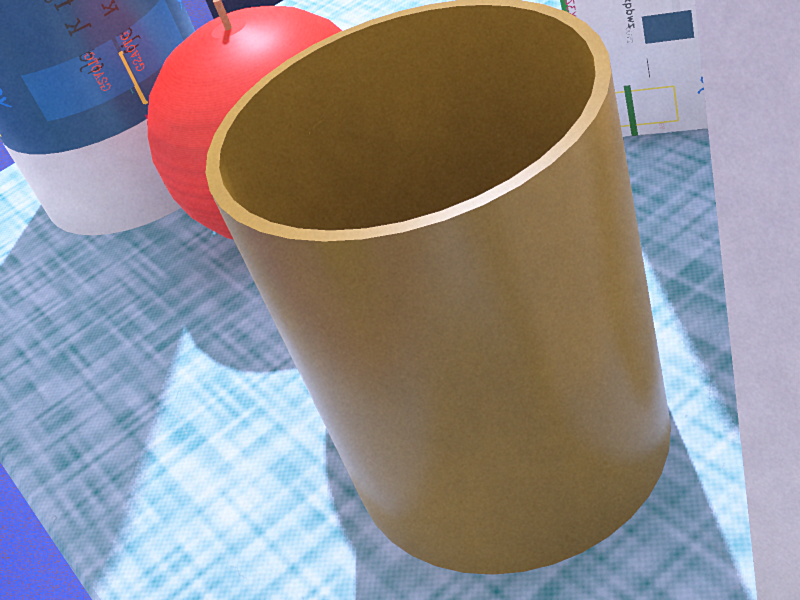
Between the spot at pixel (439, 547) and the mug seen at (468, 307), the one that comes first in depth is the mug seen at (468, 307).
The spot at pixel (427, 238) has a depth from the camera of 186 mm.
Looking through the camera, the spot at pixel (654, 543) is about 248 mm away.
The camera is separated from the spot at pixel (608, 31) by 341 mm.
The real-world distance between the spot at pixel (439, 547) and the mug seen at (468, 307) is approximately 80 mm.
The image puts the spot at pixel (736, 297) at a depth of 153 mm.
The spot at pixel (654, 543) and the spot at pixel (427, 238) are 108 mm apart.
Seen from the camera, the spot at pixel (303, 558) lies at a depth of 274 mm.
